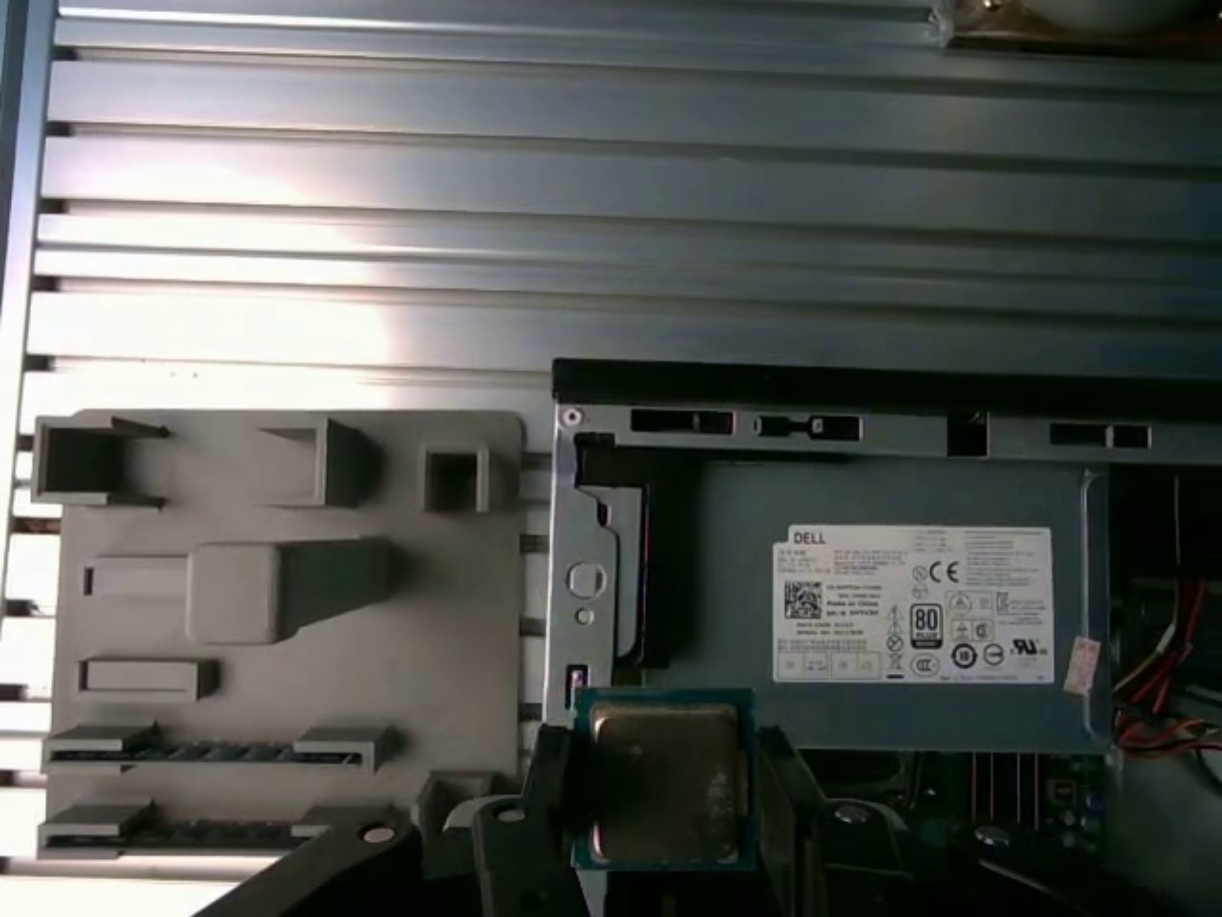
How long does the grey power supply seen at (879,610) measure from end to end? Looks like 11.4 cm.
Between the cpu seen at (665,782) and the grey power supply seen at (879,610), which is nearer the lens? The cpu is nearer.
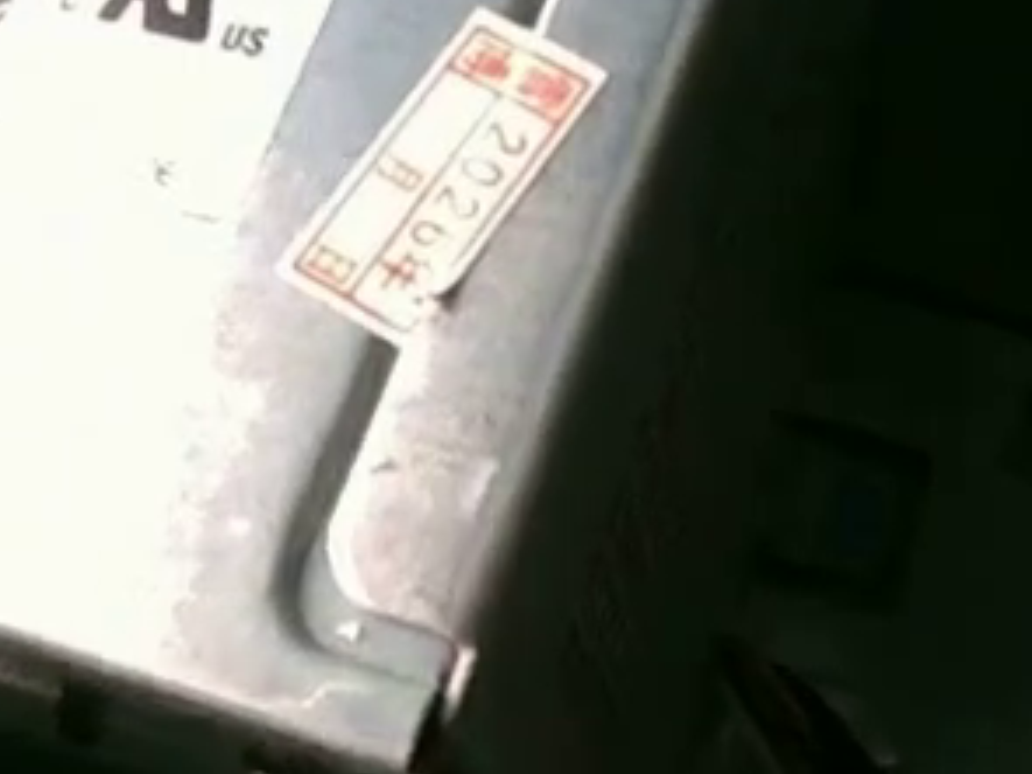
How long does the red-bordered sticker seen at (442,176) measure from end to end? Looks like 1.5 cm.
